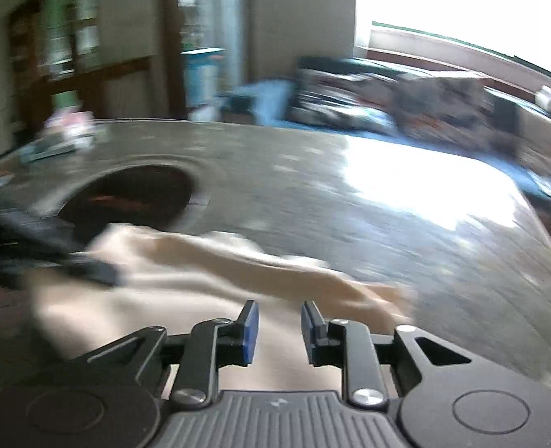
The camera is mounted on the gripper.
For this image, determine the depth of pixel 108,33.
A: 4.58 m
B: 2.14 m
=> B
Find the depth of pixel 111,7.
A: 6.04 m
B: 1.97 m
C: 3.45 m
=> B
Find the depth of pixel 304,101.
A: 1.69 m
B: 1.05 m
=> A
